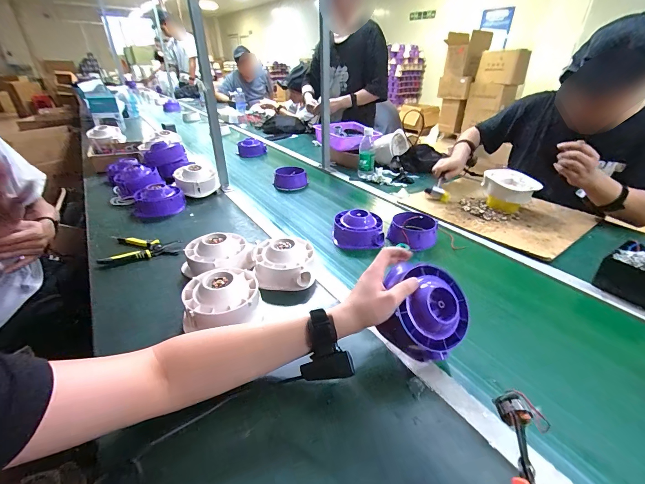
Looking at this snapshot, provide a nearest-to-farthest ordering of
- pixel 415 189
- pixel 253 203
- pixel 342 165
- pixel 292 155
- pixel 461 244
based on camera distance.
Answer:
pixel 461 244 → pixel 253 203 → pixel 415 189 → pixel 342 165 → pixel 292 155

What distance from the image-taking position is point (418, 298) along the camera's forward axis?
452 mm

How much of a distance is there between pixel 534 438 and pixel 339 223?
1.836 feet

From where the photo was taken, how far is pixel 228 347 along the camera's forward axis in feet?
1.341

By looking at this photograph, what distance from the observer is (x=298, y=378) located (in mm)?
435

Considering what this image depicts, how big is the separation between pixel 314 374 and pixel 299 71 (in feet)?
7.069

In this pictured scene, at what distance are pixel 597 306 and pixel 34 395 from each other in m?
0.860

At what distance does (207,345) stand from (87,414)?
0.132 meters

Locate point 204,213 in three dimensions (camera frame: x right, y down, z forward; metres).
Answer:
(-0.359, -0.087, 0.939)

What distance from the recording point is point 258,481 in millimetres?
344

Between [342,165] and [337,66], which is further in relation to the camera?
[337,66]

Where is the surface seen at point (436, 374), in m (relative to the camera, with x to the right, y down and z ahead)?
(0.172, 0.199, 0.468)

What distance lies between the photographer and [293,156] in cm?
150.2

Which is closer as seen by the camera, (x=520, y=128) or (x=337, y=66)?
(x=520, y=128)

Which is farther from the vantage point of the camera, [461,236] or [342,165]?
[342,165]

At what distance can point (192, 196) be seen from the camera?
3.341 feet

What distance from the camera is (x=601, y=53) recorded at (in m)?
0.807

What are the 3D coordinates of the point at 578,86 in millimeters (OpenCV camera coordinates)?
(721, -437, 870)

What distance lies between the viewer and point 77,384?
305mm

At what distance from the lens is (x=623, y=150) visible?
0.894m

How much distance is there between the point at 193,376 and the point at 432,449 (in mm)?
309

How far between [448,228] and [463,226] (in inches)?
2.86

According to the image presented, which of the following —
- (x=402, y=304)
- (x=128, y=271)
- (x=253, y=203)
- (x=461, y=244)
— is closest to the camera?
(x=402, y=304)
